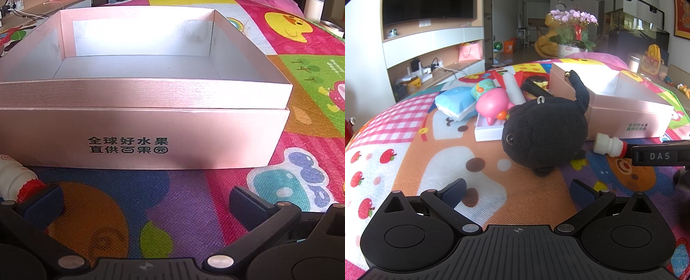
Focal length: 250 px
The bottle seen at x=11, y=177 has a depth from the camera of 126 mm.
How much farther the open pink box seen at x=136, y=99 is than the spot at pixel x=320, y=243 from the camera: 74 mm.
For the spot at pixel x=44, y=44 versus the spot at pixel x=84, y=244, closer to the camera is the spot at pixel x=84, y=244.
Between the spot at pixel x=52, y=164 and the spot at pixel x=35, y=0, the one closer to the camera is the spot at pixel x=52, y=164.
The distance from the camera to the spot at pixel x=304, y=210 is 154 mm.
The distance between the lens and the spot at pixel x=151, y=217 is 145 mm.
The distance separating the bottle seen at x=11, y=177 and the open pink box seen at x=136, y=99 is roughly 87 mm.
